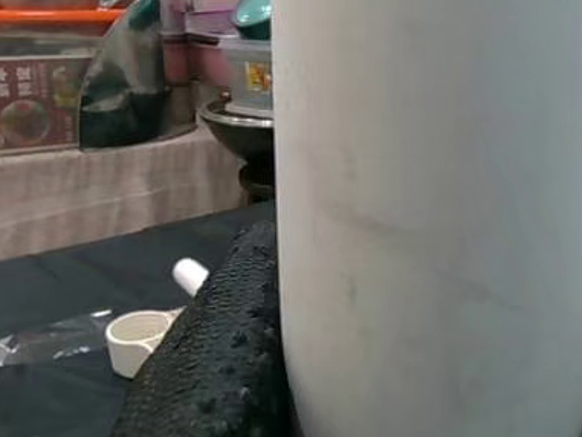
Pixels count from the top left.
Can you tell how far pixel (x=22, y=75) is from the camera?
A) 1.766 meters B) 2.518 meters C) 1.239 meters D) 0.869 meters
C
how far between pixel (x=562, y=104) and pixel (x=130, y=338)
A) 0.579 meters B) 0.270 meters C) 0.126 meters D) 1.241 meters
A
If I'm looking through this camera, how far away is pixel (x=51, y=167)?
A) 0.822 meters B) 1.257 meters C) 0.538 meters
B
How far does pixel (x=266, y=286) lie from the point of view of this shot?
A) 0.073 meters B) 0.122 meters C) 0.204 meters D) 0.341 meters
A
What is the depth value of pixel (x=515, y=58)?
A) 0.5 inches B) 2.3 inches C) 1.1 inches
B
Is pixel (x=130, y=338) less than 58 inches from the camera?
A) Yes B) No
A
